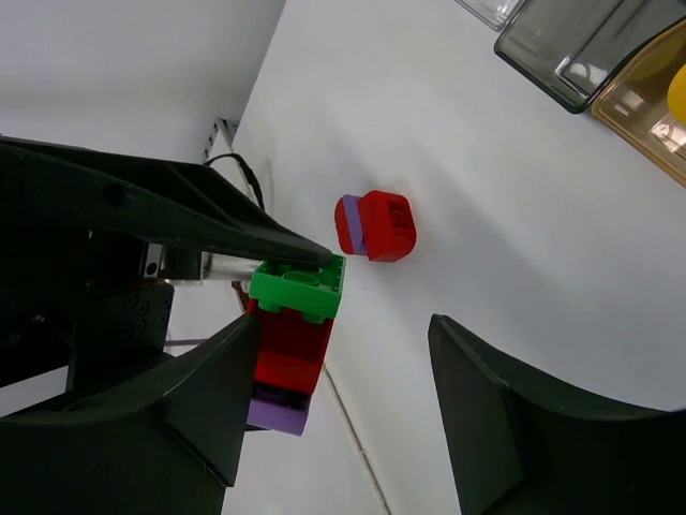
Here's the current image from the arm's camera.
A laser rangefinder at the camera fires one pulse that strikes both the red lego at column 294, row 343 and the purple lego at column 351, row 201. Does the reflection off the red lego at column 294, row 343 come back earlier? Answer: yes
Sorting by position in the frame with the highest in the image listed first, which of the red lego at column 294, row 343 or the purple lego at column 351, row 201 comes first? Answer: the purple lego
Does the purple lego at column 351, row 201 fail to be nearer the lens than the red lego at column 294, row 343? Answer: yes
